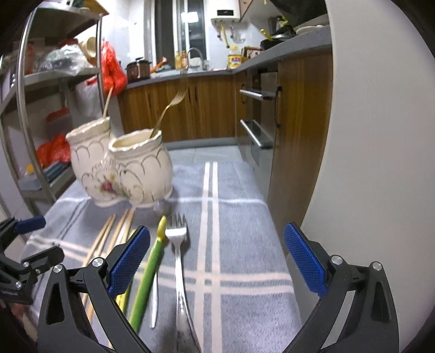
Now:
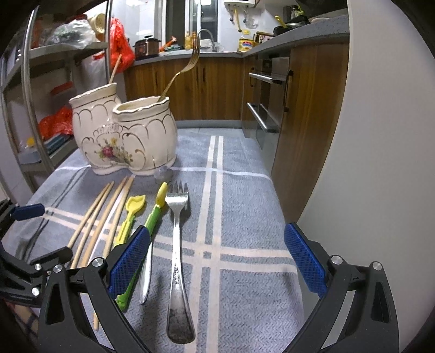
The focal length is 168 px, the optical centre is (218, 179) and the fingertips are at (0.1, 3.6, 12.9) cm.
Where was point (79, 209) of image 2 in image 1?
[85, 241]
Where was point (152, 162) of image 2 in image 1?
[150, 196]
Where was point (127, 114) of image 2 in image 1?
[123, 152]
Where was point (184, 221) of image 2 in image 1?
[184, 252]
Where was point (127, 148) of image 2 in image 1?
[125, 184]
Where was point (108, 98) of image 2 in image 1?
[103, 135]
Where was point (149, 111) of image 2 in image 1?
[144, 148]
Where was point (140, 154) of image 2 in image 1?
[138, 190]
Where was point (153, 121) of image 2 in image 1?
[148, 157]
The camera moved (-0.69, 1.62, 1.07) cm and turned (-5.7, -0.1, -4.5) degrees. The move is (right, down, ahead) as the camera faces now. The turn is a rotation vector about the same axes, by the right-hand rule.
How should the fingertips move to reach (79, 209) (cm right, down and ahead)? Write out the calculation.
Same point in image 1: (85, 241)
Lens distortion: too large to triangulate
Depth by eye ≈ 16.6 cm
Right of the camera ≈ -18.7 cm
Down from the camera ≈ 4.0 cm
Offset = (right, down, depth) - fingertips = (-18.7, 4.0, 16.6) - (0.1, 3.6, 12.9) = (-18.8, 0.4, 3.7) cm
Would closing now pinch that exact spot? no
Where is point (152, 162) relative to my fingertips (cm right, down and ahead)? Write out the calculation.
Same point in image 1: (150, 196)
Lens distortion: too large to triangulate
Depth by eye ≈ 20.9 cm
Right of the camera ≈ -8.7 cm
Down from the camera ≈ -2.3 cm
Offset = (right, down, depth) - fingertips = (-8.7, -2.3, 20.9) - (0.1, 3.6, 12.9) = (-8.8, -5.9, 8.0) cm
Would closing now pinch that exact spot? no
